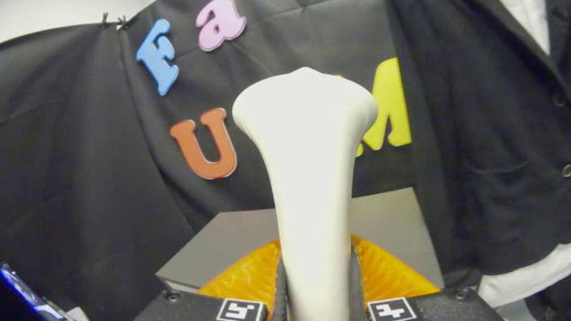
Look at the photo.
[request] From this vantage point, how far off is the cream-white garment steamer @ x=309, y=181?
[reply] About 11.9 cm from the camera.
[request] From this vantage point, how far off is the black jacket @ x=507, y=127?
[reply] About 21.1 cm from the camera.
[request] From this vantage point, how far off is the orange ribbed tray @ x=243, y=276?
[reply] About 9.9 cm from the camera.
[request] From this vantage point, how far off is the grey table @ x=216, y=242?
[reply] About 52.7 cm from the camera.
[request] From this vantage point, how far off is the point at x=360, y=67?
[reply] About 65.4 cm from the camera.
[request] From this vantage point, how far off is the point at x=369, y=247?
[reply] About 12.1 cm from the camera.
